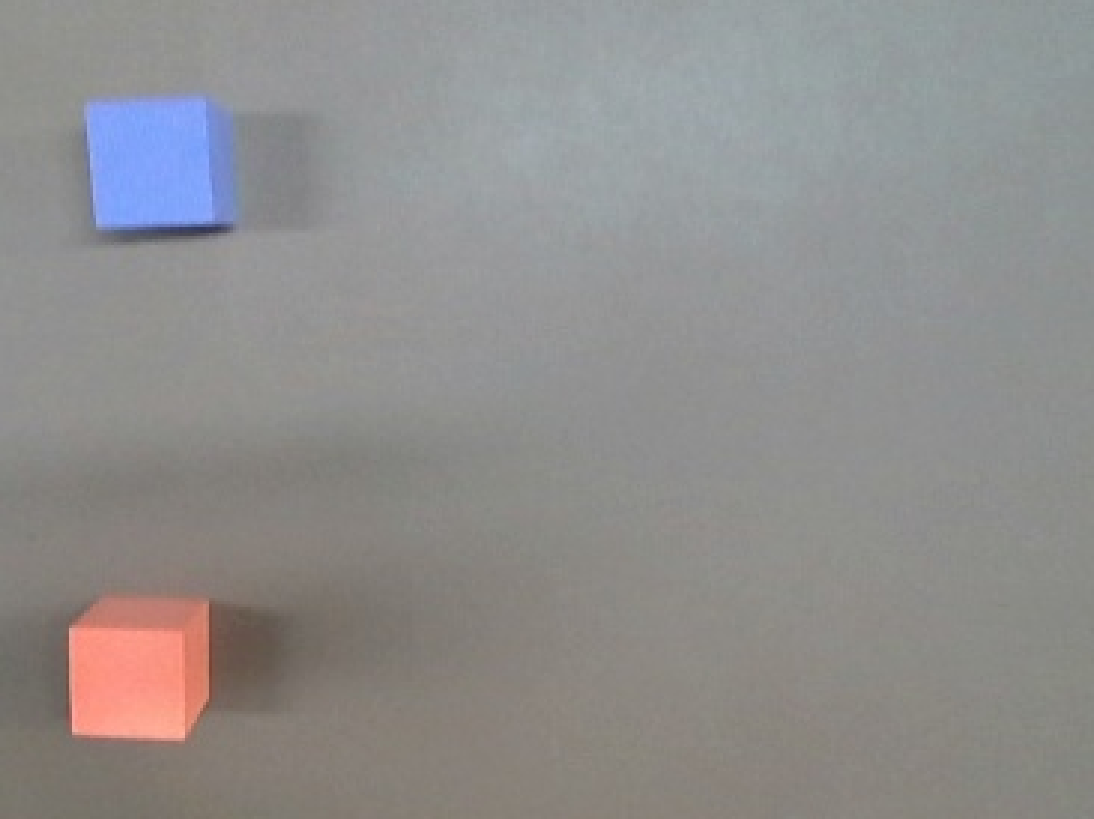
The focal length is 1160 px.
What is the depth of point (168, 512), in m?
0.65
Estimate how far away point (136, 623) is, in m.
0.62
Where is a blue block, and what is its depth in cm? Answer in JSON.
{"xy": [162, 147], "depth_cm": 55.9}
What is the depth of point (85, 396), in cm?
63.9
